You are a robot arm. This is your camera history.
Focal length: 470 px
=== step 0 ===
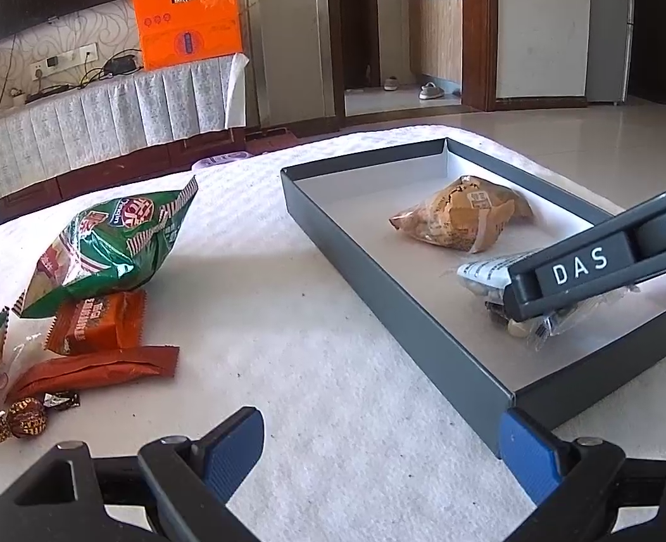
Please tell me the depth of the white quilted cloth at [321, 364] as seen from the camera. Approximately 256mm.
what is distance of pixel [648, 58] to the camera Approximately 3247mm.
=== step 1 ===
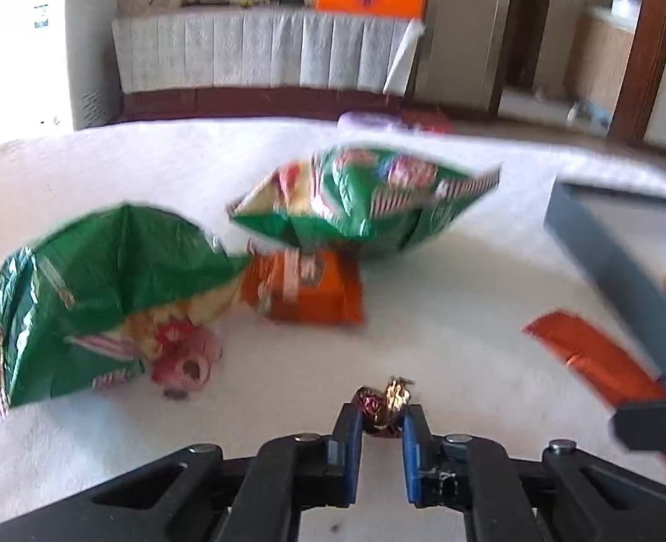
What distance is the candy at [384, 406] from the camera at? About 158mm.
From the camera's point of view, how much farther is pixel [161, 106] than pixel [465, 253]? About 1521mm further away.
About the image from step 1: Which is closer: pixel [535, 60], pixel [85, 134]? Pixel [85, 134], by the look of it.
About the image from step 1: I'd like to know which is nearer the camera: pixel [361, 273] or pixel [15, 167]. Pixel [361, 273], I think.
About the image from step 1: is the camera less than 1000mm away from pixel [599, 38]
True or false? false
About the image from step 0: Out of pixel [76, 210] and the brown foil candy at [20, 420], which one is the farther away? I think pixel [76, 210].
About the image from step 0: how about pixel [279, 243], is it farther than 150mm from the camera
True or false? true
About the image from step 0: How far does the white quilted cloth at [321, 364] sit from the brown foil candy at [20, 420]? They're about 181mm apart.
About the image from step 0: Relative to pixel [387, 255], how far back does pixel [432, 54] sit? 2979mm more distance.
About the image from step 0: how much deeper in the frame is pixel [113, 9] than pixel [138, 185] Just about 1261mm.
